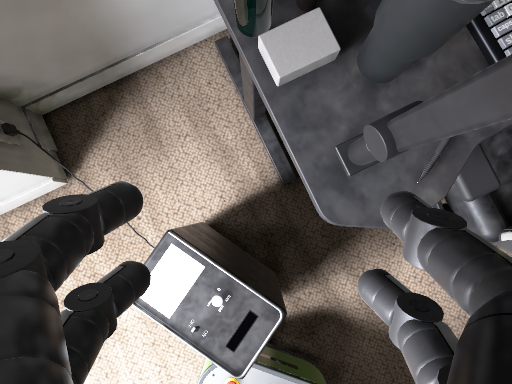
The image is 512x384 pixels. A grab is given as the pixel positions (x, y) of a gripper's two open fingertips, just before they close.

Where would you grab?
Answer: [[209, 300], [228, 298]]

